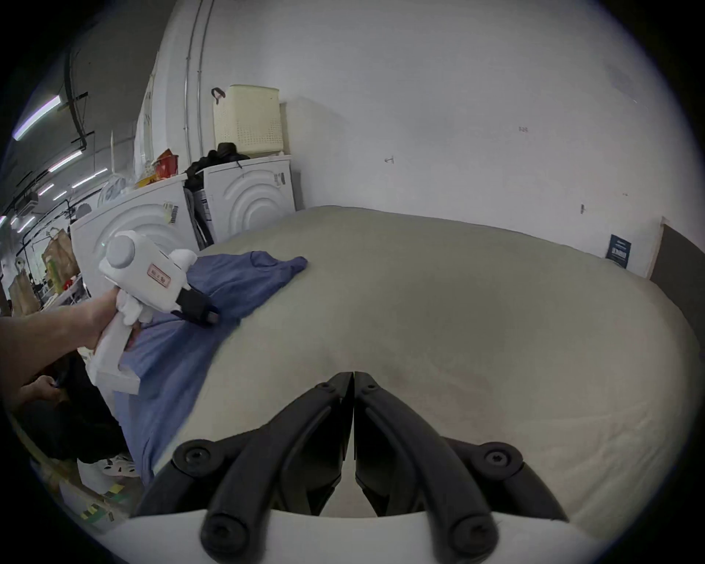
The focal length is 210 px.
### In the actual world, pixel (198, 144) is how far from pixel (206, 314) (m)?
1.782

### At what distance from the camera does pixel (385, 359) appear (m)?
0.239

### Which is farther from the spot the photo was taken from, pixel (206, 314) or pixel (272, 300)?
pixel (272, 300)

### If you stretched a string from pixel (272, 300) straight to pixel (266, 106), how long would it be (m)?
1.269

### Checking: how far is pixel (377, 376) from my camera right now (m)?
0.219

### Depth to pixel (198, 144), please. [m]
1.147

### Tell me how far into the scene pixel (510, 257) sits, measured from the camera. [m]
0.470

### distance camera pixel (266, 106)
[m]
0.893

